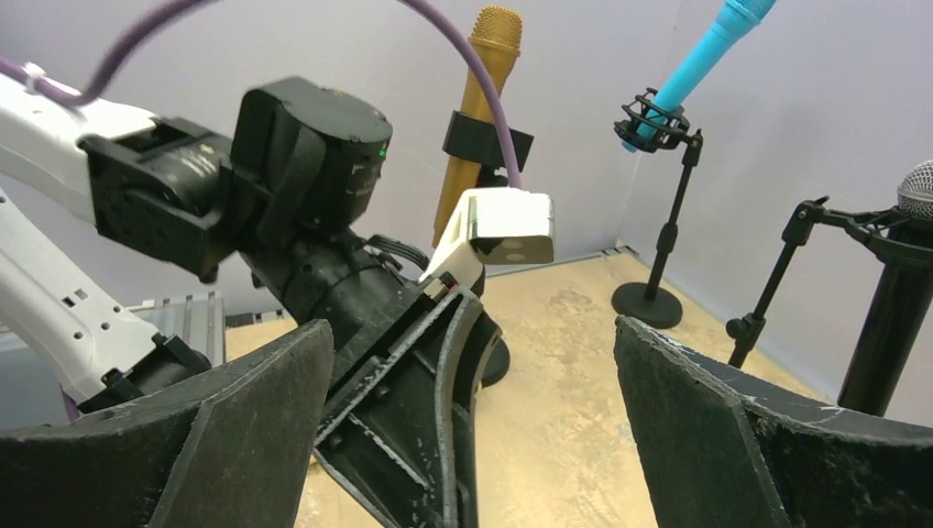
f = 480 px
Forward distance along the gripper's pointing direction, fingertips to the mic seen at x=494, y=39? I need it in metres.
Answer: Around 0.346 m to go.
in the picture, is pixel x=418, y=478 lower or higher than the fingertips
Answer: In the picture, pixel x=418, y=478 appears lower than the fingertips.
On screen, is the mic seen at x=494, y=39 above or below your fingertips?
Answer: In the frame, the mic seen at x=494, y=39 is above the fingertips.
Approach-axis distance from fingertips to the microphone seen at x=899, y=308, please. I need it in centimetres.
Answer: 15.9 cm more.
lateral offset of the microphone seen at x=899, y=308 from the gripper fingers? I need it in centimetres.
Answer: It comes to 34.9 cm right.
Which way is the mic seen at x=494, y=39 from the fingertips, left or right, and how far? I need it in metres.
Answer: 0.019 m right to line up with the mic seen at x=494, y=39.
